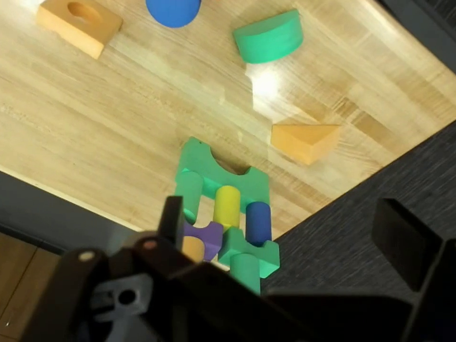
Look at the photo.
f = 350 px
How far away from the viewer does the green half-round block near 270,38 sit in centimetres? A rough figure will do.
40 cm
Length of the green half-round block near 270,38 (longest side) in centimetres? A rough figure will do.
8 cm
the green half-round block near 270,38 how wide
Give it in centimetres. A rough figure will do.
5 cm
